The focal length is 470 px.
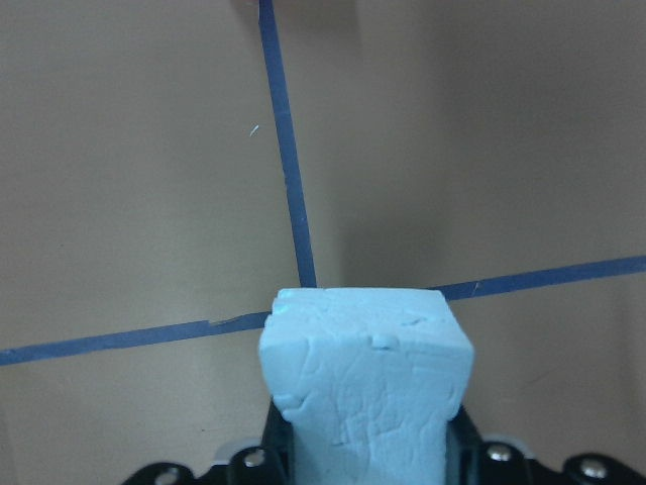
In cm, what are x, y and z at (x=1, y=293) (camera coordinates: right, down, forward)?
(-19.9, 3.0, 28.6)

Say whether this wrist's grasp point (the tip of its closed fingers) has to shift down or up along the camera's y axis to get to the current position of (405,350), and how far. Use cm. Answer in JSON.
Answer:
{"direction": "up", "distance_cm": 2.7}

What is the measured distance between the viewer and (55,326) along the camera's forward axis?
0.29m

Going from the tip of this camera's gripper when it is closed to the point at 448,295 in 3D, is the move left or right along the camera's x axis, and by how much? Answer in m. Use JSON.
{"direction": "right", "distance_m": 0.062}

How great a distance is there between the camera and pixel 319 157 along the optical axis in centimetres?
27.8

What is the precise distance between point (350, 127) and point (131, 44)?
137 mm

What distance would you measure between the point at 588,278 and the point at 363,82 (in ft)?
0.58

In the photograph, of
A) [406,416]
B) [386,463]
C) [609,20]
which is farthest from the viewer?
[609,20]

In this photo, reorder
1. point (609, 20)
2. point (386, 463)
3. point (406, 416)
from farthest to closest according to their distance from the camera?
point (609, 20)
point (406, 416)
point (386, 463)

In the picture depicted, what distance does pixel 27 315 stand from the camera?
0.29 meters

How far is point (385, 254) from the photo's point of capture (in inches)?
11.09

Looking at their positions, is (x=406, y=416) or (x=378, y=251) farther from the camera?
(x=378, y=251)

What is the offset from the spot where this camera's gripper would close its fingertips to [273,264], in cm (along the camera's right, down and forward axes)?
(-4.4, -4.6, 12.3)

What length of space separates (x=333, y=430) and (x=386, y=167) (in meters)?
0.18

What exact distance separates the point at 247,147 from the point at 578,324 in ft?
0.74

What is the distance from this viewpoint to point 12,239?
284mm

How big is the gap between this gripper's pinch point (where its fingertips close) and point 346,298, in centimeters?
3.9

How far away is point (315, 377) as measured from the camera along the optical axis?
136 millimetres

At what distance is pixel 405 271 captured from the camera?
0.926 ft

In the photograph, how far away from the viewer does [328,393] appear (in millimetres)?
136

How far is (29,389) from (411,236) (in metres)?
0.26

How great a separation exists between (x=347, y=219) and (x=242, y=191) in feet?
0.21

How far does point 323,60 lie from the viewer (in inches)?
10.75

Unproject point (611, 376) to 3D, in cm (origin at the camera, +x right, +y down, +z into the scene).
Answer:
(17.5, 8.1, 28.6)

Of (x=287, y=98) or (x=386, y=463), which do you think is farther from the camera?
(x=287, y=98)

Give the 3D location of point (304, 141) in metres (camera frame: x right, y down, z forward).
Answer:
(-0.013, -0.061, 0.277)

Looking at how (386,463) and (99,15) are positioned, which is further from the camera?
(99,15)
